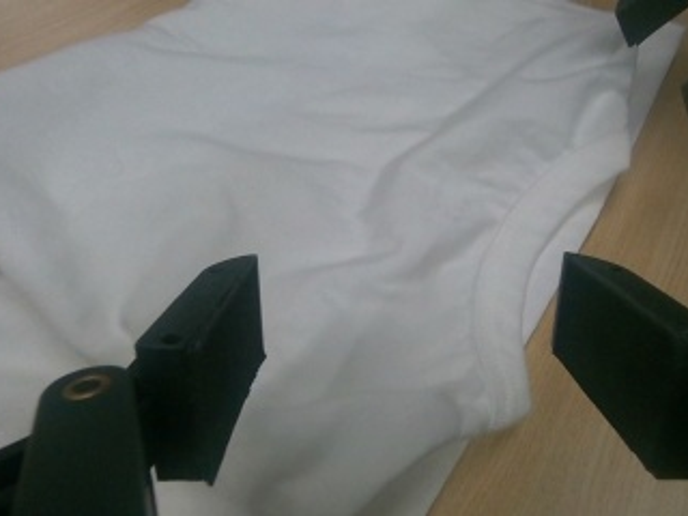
The range from the camera to point column 489, row 271 is 0.170 metres.
In this image, the depth of point column 224, row 289 is roughly 0.084 metres.
The distance from point column 489, row 271 to point column 18, row 235 is 0.162 metres.
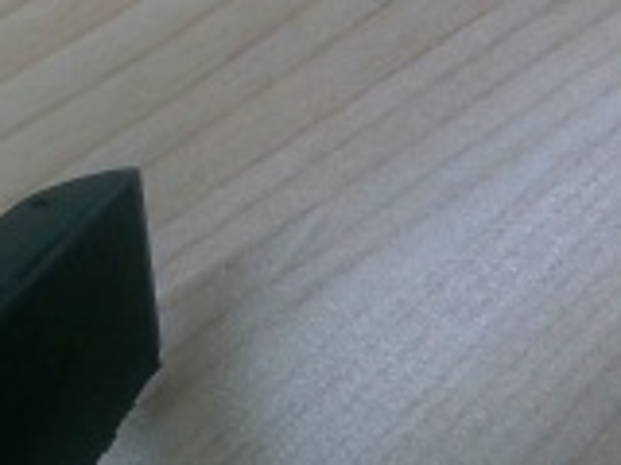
The range from the camera to point column 428, row 377 is 0.104 metres.
In this image, the depth of point column 98, row 261 is roughly 0.082 metres.
The distance from point column 110, row 211 to point column 537, row 133 is 0.059 metres.
